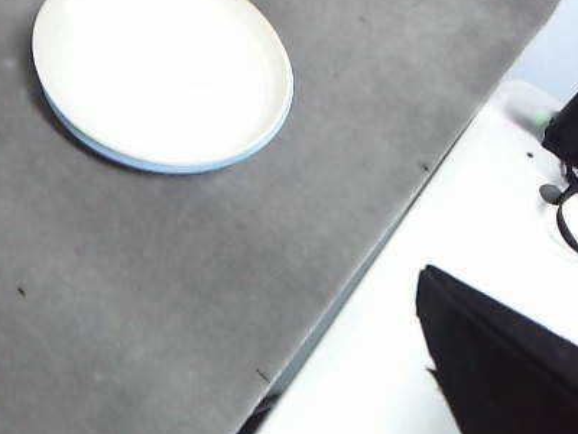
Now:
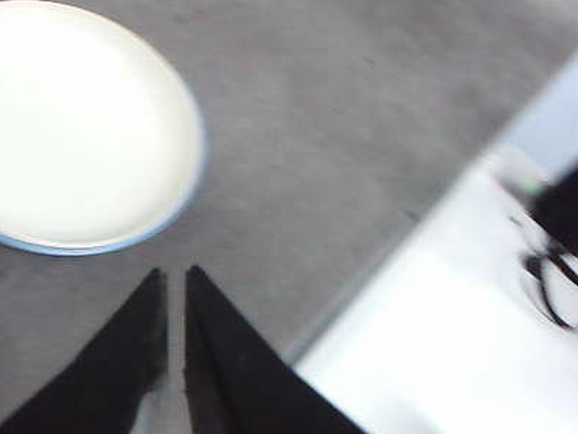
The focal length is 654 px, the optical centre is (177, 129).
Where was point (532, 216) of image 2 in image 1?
[546, 146]
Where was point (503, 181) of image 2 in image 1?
[515, 115]
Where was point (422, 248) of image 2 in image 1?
[439, 197]
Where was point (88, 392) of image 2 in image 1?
on the gripper
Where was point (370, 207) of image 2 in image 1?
[382, 165]
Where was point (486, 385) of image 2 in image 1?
hidden
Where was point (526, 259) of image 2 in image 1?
[547, 191]
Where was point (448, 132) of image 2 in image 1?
[453, 78]
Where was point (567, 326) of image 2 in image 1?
out of view
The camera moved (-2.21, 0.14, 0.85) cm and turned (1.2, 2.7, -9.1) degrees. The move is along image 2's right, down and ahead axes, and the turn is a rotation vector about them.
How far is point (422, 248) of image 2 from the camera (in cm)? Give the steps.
Same point in image 1: (439, 197)
Lens distortion: small
Corrected for the turn = (439, 197) rotated by (-1.2, -2.7, 9.1) degrees = (390, 247)
Shift in x = 390 - 422 = -32 px
Pixels from centre = 390 - 177 = 213 px
Depth = (focal length * move right - pixels from centre * move ahead) / shift = (654 * (-2.21) - 213 * 0.85) / (-32) = (-1445.34 - 181.05) / (-32) = -1626.39 / (-32) = 50.8 cm
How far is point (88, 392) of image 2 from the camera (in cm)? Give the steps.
Same point in image 1: it moves with the camera, so can't triangulate
Estimated depth: about 8.0 cm
